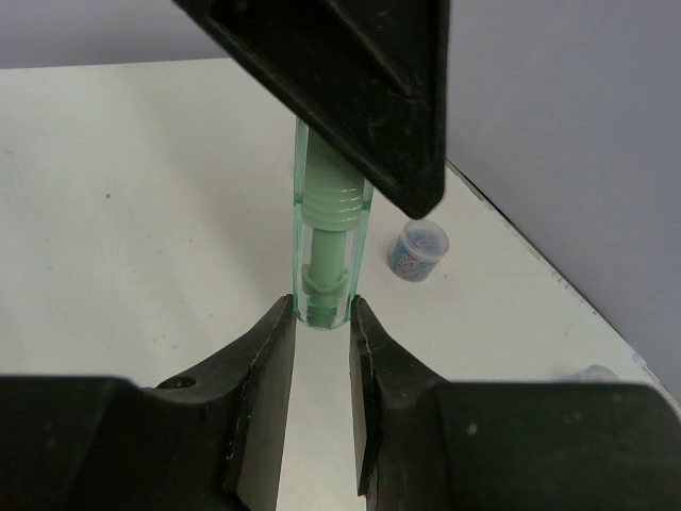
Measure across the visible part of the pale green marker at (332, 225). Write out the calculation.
Real span ~ 2.4 cm
Endpoints: (295, 224), (366, 226)
Span in the image = sqrt((366 - 295)**2 + (226 - 224)**2) = 71 px
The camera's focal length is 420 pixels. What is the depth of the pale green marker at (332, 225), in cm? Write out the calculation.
Depth = focal length * real span / span in the image = 420 * 2.4 / 71 = 14.2 cm
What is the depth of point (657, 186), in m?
0.500
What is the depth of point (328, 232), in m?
0.135
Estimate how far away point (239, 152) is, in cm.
56.1
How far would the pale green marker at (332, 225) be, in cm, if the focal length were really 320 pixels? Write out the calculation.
Depth = focal length * real span / span in the image = 320 * 2.4 / 71 = 10.8 cm
